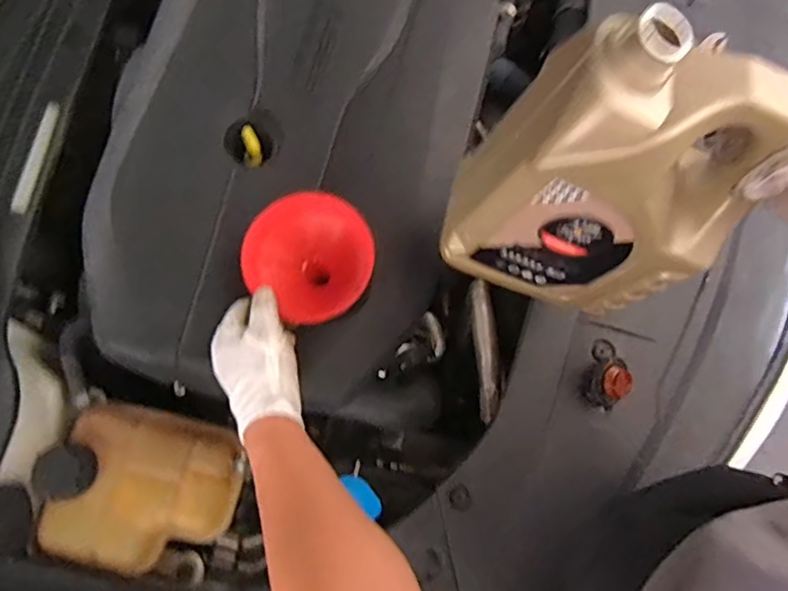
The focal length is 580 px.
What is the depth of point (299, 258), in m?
0.555
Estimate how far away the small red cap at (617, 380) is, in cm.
65.6
